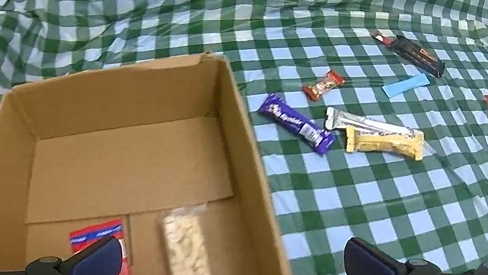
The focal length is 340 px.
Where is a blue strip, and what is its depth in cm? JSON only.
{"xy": [404, 85], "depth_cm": 54.9}
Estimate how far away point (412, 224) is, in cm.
40.2
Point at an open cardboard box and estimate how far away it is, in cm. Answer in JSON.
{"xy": [245, 143], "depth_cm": 33.5}
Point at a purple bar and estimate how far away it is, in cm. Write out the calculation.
Pixel: (298, 123)
Endpoints: (264, 100), (329, 146)
Apparent size = √((329 − 264)² + (146 − 100)²) = 80 px
Actual size ≈ 11.9 cm
Distance = focal length × actual size ÷ apparent size = 340 × 11.9 ÷ 80 = 50.6 cm
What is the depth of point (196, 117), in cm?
46.9
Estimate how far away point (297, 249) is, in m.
0.389
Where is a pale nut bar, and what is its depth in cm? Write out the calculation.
Pixel: (189, 263)
Endpoints: (168, 263), (208, 258)
Apparent size = √((208 − 168)² + (263 − 258)²) = 40 px
Actual size ≈ 4.0 cm
Distance = focal length × actual size ÷ apparent size = 340 × 4.0 ÷ 40 = 34.0 cm
